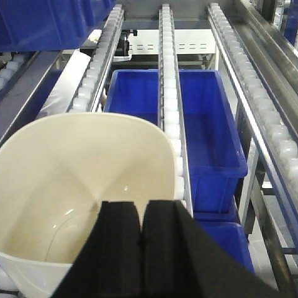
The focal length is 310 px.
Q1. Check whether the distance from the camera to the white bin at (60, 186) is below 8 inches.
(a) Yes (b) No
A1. b

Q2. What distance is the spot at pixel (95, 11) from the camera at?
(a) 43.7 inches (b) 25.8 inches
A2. b

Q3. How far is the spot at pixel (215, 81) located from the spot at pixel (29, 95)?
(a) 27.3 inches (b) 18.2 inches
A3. a

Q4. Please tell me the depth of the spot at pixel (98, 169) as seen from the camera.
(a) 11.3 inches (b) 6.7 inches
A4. a

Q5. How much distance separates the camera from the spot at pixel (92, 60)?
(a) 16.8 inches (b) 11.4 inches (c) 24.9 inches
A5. c

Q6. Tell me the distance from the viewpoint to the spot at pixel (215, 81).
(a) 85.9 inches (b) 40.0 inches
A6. b

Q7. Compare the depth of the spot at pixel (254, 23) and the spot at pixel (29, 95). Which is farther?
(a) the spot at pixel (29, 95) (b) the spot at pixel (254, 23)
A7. b

